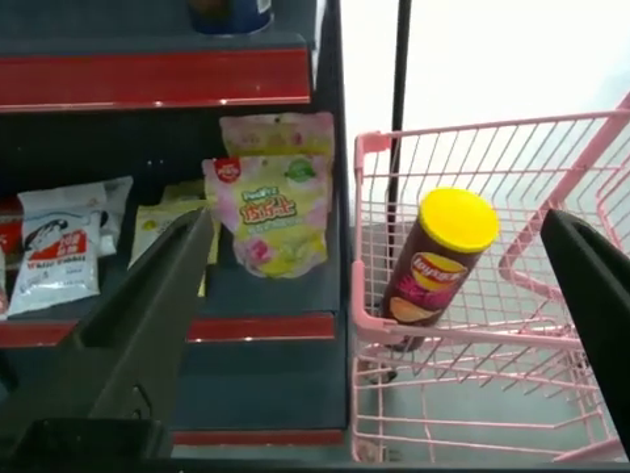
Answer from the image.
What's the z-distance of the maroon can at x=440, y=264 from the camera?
0.36 metres or so.
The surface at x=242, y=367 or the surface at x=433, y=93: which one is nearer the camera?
Going with the surface at x=242, y=367.
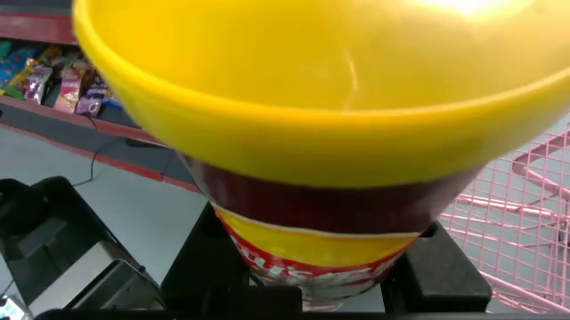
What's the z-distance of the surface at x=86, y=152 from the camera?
1.46 metres or so.
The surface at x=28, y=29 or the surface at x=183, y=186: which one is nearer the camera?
Going with the surface at x=28, y=29.
